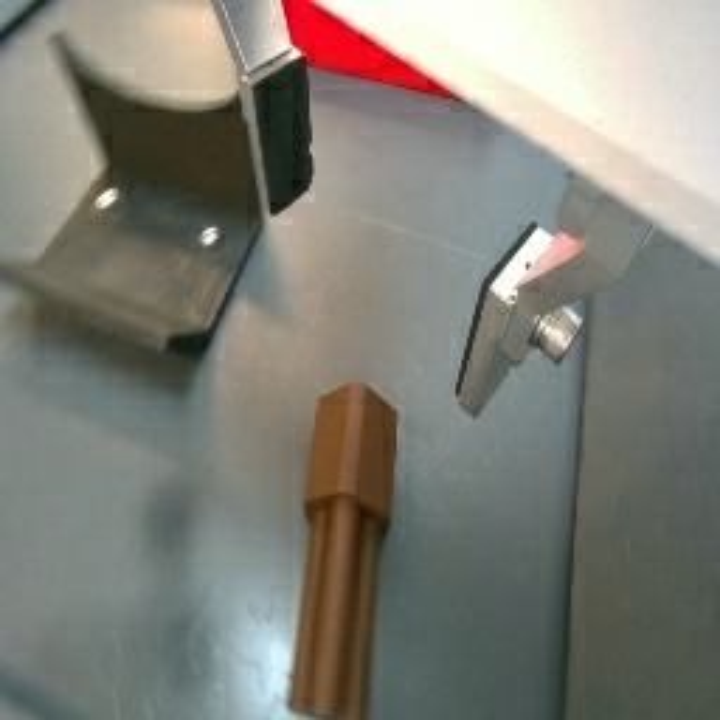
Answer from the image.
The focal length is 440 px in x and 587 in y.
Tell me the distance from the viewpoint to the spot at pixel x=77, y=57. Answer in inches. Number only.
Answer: 9.9
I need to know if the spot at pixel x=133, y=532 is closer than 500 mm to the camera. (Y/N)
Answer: Y
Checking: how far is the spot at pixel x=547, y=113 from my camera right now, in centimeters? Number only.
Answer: 6.3
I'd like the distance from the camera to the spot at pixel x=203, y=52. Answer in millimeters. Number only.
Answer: 375
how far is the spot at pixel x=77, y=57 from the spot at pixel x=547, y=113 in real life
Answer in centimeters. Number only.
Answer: 28.7
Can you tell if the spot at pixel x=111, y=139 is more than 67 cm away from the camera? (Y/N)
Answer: N
